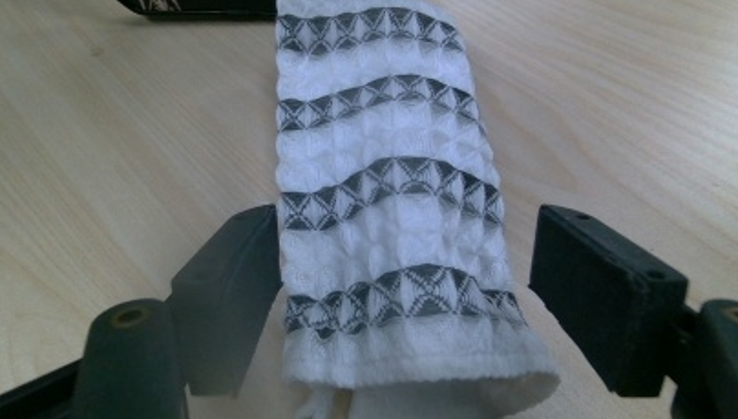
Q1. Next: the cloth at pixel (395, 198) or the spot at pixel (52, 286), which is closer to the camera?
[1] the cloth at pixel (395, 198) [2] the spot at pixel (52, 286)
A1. 1

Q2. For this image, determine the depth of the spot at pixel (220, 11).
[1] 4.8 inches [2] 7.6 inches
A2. 2

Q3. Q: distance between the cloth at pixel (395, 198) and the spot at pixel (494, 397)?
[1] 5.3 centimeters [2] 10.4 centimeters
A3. 1

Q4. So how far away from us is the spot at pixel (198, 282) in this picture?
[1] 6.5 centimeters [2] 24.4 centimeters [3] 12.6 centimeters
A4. 1

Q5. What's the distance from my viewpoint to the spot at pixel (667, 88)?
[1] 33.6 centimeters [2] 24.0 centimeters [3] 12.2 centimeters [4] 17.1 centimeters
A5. 4

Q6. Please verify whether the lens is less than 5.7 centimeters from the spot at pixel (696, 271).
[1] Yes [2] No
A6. 2

